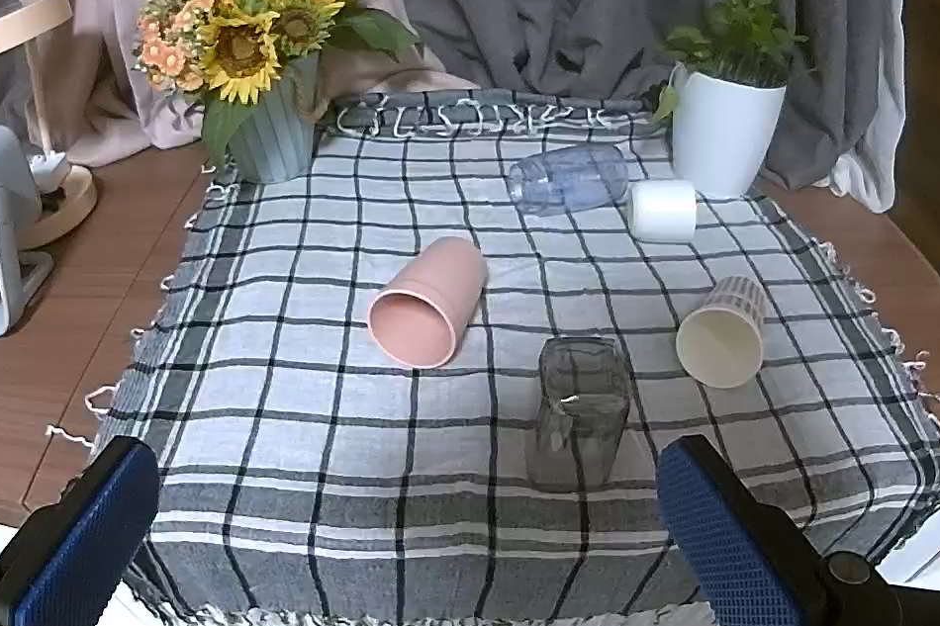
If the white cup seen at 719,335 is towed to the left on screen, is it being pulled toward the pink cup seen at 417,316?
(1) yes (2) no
(1)
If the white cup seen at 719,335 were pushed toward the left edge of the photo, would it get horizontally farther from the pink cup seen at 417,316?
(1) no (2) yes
(1)
